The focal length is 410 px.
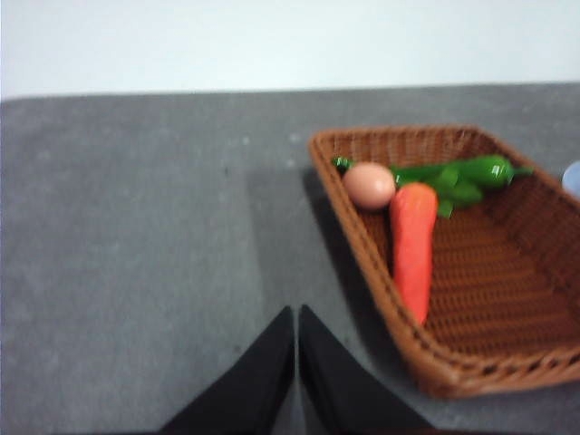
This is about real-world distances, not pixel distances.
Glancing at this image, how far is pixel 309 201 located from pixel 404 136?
0.121 meters

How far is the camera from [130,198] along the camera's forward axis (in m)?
0.414

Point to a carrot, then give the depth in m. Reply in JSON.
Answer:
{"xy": [413, 245], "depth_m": 0.304}

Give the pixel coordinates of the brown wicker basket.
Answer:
[471, 354]

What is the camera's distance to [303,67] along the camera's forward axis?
0.698m

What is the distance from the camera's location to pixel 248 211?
40.3 cm

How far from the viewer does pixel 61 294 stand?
30.7cm

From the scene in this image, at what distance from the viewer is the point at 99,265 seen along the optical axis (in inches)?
13.10

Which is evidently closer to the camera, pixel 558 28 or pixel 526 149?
pixel 526 149

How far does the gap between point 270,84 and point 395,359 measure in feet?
1.810

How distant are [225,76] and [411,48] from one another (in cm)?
32.5

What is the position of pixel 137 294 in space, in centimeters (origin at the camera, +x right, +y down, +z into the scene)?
(-11.9, 5.7, 30.9)

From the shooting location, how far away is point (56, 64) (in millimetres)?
622

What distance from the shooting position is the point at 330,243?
0.366 metres

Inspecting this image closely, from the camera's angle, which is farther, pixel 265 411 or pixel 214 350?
pixel 214 350

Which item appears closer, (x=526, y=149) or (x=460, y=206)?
(x=460, y=206)

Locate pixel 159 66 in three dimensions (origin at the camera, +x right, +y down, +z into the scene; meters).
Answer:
(-0.216, -0.239, 0.653)

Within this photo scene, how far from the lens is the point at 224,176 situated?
18.06 inches

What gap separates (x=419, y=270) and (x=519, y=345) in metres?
0.077
